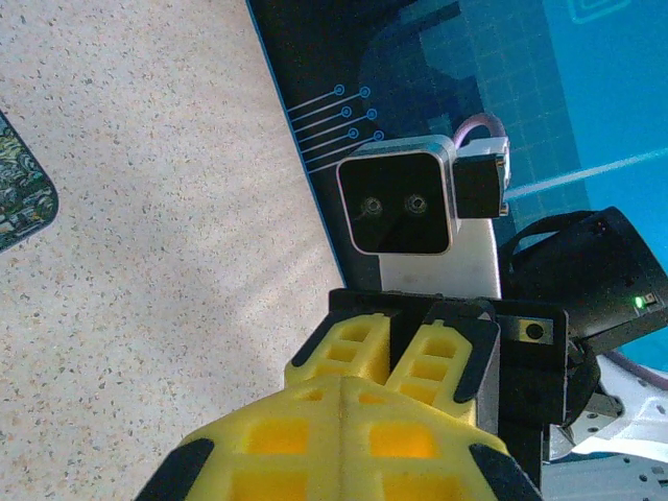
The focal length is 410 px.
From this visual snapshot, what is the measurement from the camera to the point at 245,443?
6.6cm

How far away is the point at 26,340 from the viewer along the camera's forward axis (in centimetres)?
20.2

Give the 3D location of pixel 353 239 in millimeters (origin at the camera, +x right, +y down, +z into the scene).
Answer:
(8, -4, 170)

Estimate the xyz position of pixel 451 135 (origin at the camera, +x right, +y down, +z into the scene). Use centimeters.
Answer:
(18.8, -18.3, 64.7)

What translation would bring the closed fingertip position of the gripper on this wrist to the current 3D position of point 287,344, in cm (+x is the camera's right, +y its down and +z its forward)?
(-5.3, 7.2, 36.2)

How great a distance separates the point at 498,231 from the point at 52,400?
0.62 m

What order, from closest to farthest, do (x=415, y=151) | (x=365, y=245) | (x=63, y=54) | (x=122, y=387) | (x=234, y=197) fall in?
(x=415, y=151) < (x=365, y=245) < (x=122, y=387) < (x=63, y=54) < (x=234, y=197)

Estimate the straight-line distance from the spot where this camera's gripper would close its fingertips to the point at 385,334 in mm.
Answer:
53

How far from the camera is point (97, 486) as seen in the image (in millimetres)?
215

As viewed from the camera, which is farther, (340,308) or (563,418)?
(340,308)

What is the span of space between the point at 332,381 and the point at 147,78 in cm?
35.7

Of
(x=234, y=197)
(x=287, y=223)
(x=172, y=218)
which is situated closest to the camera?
(x=172, y=218)

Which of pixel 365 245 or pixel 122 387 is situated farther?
pixel 122 387

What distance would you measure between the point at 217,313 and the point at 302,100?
462 millimetres

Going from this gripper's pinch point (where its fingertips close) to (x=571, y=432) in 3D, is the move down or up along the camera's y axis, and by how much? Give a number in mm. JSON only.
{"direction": "down", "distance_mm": 80}

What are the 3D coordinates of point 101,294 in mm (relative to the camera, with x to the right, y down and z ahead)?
(-143, 28, 249)

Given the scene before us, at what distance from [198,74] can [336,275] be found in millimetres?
372

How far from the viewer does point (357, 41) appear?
64.8 centimetres

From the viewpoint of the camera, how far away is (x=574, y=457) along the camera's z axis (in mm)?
394

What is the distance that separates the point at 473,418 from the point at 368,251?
0.08 m

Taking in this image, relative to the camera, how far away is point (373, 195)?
0.16 metres

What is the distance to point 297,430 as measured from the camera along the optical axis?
0.07m

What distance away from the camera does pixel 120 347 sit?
251 mm

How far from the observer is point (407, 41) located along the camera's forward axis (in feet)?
2.07

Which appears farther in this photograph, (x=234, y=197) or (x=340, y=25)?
(x=340, y=25)

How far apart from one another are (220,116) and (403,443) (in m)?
0.45

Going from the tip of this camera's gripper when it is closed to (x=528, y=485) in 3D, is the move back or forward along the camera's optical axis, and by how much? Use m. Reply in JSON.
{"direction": "back", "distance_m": 0.040}
